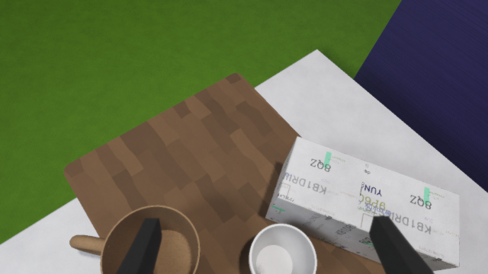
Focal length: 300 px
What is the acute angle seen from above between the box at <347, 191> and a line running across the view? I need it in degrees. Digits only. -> 20
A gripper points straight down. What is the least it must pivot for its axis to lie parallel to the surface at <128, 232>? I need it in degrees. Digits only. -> 4
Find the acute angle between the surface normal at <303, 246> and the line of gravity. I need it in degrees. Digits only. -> 81
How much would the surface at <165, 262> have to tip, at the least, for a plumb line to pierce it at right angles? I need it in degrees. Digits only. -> 0
